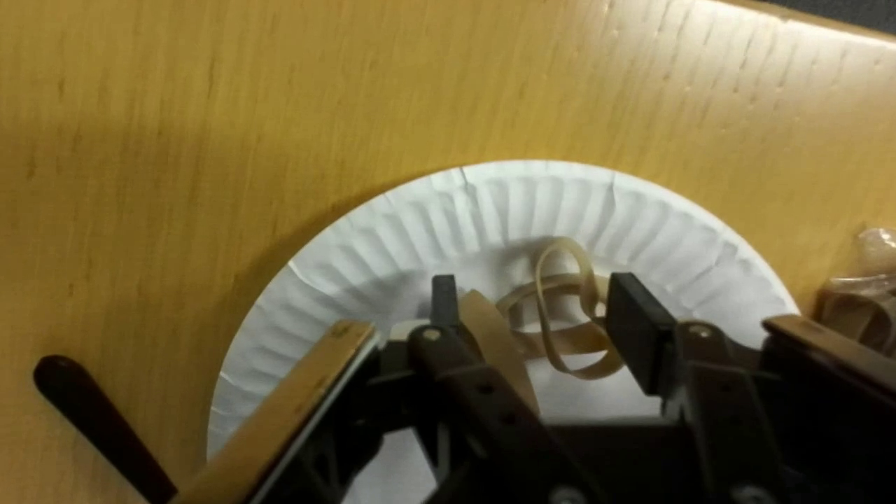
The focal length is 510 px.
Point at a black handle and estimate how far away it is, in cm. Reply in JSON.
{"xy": [70, 389], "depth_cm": 18.5}
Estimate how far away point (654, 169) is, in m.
0.18
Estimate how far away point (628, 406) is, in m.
0.20
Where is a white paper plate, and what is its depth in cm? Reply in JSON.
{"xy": [467, 221], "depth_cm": 17.3}
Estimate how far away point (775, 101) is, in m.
0.17
